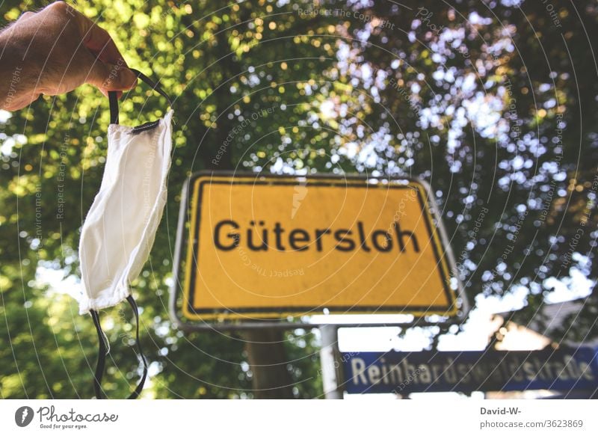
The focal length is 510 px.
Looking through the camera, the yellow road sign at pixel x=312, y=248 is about 184 cm away.
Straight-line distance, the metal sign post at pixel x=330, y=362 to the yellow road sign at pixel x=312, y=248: 40 cm.
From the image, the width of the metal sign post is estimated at 7 cm.
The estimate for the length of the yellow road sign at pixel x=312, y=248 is 94 cm.
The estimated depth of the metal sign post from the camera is 173 cm.
